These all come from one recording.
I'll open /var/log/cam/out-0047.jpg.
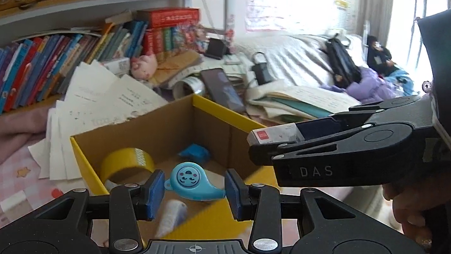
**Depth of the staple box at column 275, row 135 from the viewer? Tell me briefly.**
The camera is 216 mm from the staple box at column 275, row 135.

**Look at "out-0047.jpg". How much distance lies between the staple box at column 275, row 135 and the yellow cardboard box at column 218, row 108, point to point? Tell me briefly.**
My estimate is 192 mm.

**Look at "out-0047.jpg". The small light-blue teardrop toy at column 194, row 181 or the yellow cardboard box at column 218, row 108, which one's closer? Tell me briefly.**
Going with the small light-blue teardrop toy.

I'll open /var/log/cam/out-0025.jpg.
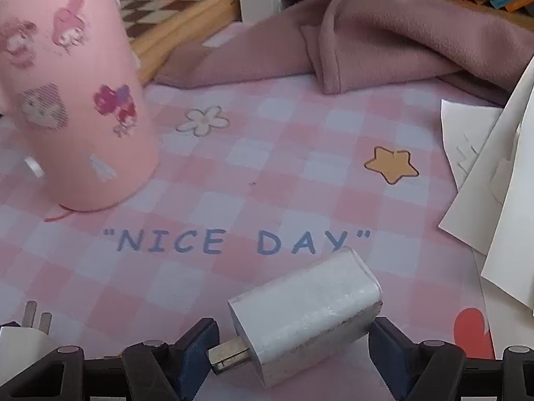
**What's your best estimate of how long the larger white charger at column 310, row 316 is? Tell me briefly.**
It measures roughly 58 mm.

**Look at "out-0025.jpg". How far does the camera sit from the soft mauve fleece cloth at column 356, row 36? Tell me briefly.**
Looks like 301 mm.

